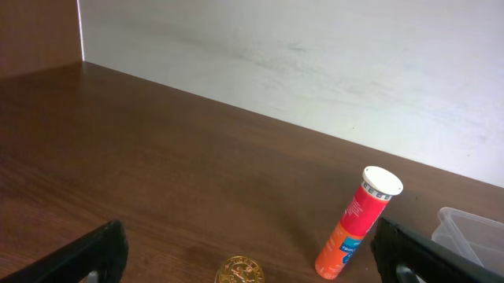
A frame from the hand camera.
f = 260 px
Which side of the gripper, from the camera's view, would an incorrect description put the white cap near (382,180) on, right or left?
Left
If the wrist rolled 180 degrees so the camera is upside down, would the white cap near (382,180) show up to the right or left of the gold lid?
Left
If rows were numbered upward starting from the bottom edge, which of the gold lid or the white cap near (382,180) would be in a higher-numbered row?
The white cap
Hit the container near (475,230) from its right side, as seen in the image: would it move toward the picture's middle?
Yes
